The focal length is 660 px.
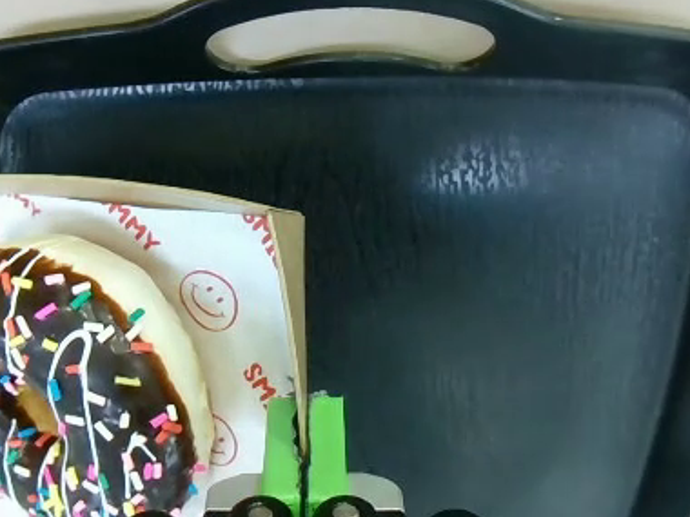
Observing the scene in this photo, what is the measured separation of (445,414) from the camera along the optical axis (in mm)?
244

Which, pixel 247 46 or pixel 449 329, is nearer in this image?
pixel 247 46

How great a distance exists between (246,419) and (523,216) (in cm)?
11.5

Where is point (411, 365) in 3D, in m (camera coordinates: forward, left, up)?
(0.236, -0.024, -0.039)

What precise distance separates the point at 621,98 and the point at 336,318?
12.3cm

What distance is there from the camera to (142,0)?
19.6 centimetres

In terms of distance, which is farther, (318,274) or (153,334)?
(318,274)

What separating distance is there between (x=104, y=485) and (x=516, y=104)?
6.49 inches

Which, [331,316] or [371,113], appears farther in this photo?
[331,316]

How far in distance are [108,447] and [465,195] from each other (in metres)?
0.13

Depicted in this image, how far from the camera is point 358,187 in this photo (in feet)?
0.70

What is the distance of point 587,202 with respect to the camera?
0.700ft

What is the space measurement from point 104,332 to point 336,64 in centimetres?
10.8

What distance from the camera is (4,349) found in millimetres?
148

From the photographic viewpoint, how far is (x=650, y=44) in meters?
0.17

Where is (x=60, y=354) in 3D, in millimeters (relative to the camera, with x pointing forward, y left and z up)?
(143, 66, -23)

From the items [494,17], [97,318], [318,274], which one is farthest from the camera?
[318,274]

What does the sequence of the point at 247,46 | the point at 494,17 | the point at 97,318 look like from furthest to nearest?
1. the point at 247,46
2. the point at 494,17
3. the point at 97,318

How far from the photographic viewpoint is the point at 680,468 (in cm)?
23.7

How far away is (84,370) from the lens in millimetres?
143

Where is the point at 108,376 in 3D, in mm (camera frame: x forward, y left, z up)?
(142, 54, -27)

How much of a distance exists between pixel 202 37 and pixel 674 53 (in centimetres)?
14.2

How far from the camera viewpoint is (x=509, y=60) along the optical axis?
0.19m
